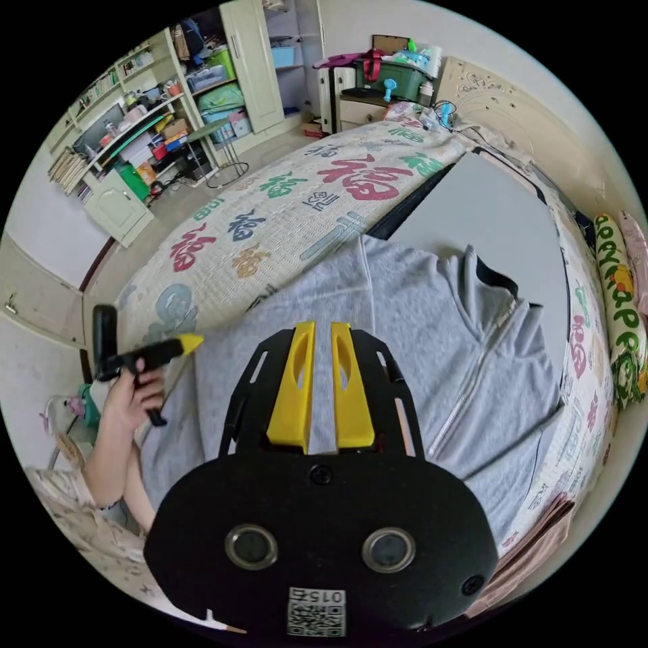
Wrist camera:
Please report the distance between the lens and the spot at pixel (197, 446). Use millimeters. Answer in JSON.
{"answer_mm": 246}

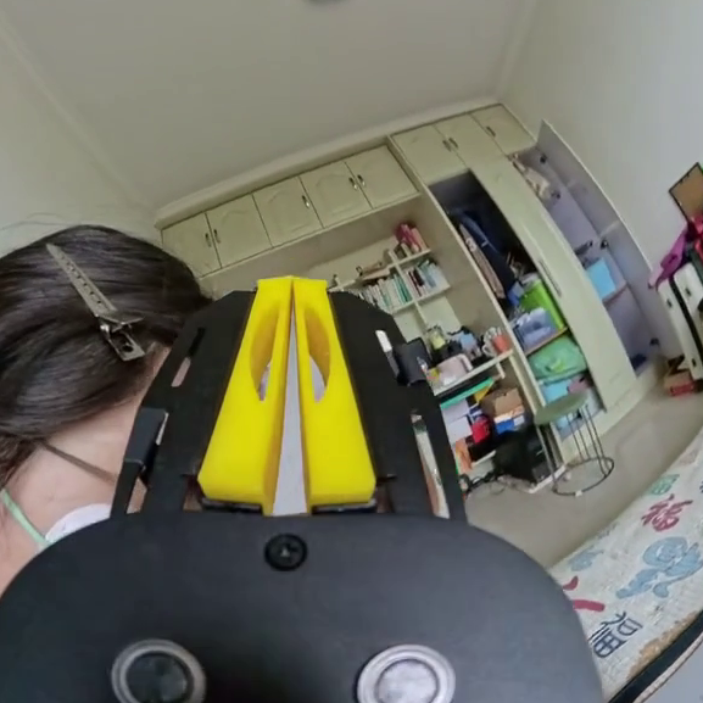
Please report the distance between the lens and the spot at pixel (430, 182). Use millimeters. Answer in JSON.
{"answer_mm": 2984}

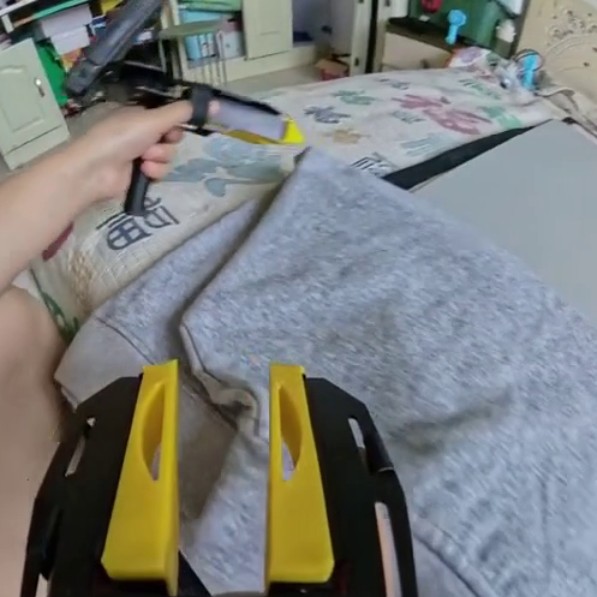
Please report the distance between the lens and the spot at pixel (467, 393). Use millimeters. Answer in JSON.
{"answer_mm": 267}

